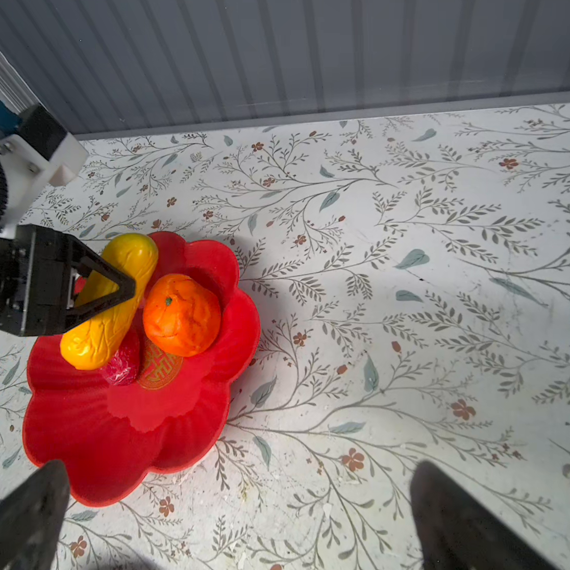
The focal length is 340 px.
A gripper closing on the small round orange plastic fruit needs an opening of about 2.9 in.
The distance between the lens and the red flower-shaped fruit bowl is 13.2 in.
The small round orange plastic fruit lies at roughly 12.2 in from the camera.
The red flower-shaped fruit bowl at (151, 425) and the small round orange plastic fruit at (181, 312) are 4.4 in apart.
